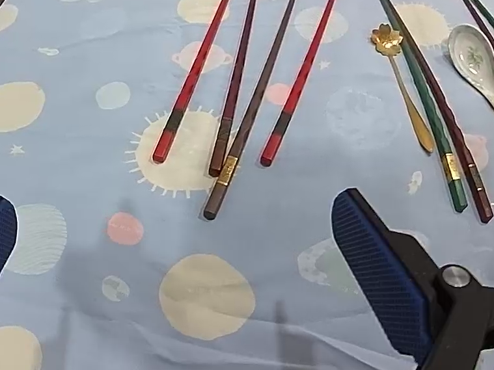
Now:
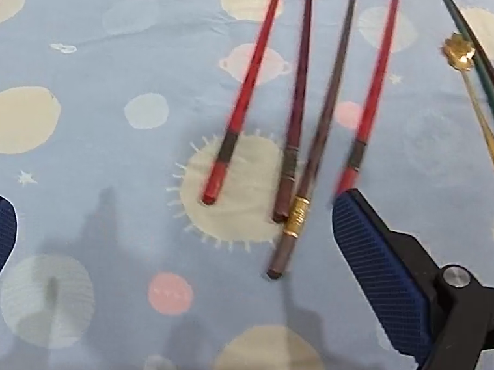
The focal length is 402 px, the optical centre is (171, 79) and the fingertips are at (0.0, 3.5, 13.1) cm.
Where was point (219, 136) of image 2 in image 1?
[168, 112]
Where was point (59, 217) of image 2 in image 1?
[39, 178]
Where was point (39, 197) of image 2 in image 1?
[25, 163]
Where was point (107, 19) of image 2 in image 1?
[83, 27]
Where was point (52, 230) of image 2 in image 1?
[34, 186]
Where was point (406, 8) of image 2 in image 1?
[341, 6]
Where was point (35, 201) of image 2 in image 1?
[22, 167]
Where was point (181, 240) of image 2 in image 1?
[135, 190]
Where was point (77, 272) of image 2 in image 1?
[52, 214]
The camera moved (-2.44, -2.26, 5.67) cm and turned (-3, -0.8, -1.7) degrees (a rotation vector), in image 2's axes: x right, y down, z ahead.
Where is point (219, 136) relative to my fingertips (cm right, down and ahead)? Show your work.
Same point in image 1: (168, 112)
Lens distortion: small
Without the rotation = (168, 112) rotated by (3, 0.8, 1.7) degrees = (173, 91)
Disparity in x = 173 − 219 = -46 px
Pixels from centre = 173 − 171 = 2 px
Depth = (focal length × move right − pixels from centre × move ahead) / disparity = (402 × (-2.44) − 2 × 5.67) / (-46) = (-980.88 − 11.34) / (-46) = -992.22 / (-46) = 21.6 cm
Right of the camera = (x − centre x) × depth / focal length = (219 − 171) × 21.6 / 402 = 2.6 cm
Down from the camera = (y − centre y) × depth / focal length = (136 − 79) × 21.6 / 402 = 3.1 cm
From the fingertips = (right, down, depth) − fingertips = (2.6, 3.1, 21.6) − (0.0, 3.5, 13.1) = (2.6, -0.4, 8.5) cm
Would closing now pinch that exact spot? no
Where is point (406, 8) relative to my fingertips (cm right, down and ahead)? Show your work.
Same point in image 1: (341, 6)
Lens distortion: too large to triangulate
Estimated depth ≈ 27.2 cm
Right of the camera ≈ 18.4 cm
Down from the camera ≈ -5.6 cm
From the fingertips = (right, down, depth) − fingertips = (18.4, -5.6, 27.2) − (0.0, 3.5, 13.1) = (18.4, -9.1, 14.1) cm
Would closing now pinch that exact spot? no
